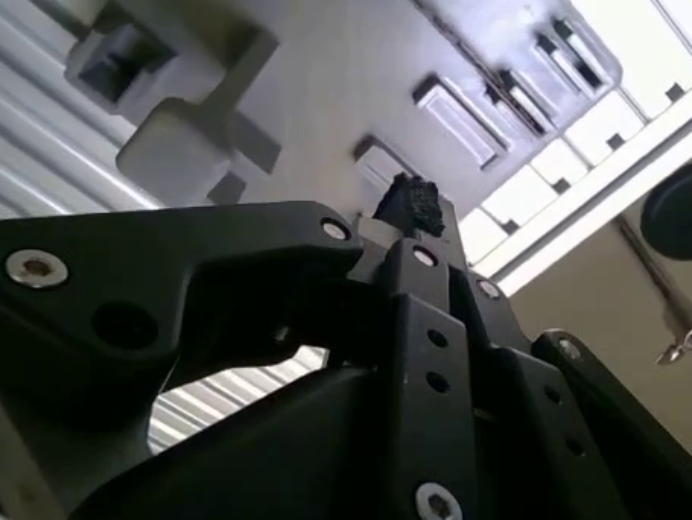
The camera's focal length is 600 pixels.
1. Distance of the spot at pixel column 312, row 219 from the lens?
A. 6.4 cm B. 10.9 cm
B.
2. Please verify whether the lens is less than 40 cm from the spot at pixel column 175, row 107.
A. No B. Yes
B.
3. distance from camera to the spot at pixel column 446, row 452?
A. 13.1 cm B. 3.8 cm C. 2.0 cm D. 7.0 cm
D.
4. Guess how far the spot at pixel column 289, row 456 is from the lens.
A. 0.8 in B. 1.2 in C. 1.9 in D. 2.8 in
D.
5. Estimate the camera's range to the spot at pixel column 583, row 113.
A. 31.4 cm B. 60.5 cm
A.
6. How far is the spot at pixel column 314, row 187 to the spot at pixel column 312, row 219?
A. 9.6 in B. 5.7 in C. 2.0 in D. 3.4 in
A.
